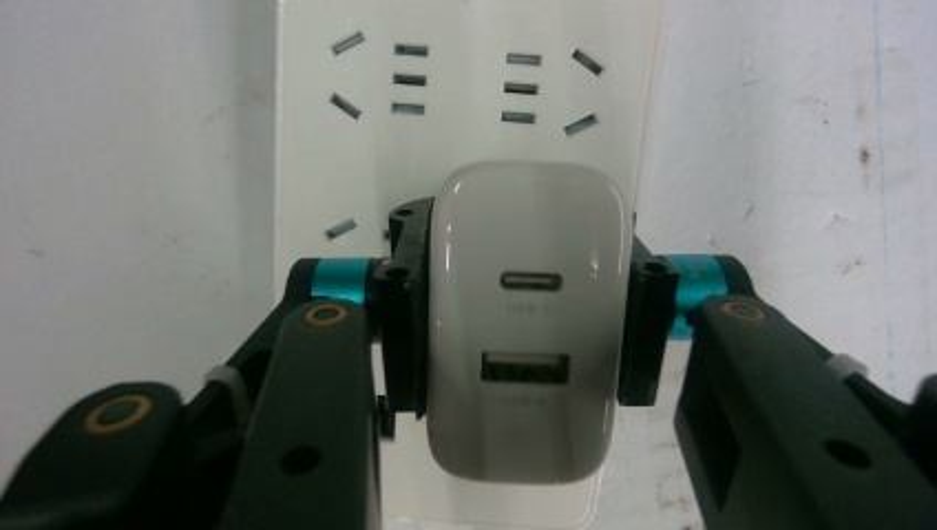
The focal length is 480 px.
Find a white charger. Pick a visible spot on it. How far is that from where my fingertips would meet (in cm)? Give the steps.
Where the fingertips would meet: pixel (505, 292), depth ≈ 11.2 cm
White charger: pixel (531, 217), depth ≈ 8.4 cm
Ahead = object depth - fingertip depth = 8.4 - 11.2 = -2.8 cm
Right of the fingertips ≈ 0.2 cm
Down from the fingertips ≈ -1.5 cm
Distance = sqrt(ahead^2 + right^2 + down^2) = sqrt((-2.8)^2 + 0.2^2 + (-1.5)^2) = 3.2 cm
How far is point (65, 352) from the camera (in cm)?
15.4
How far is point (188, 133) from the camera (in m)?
0.141
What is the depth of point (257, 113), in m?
0.139
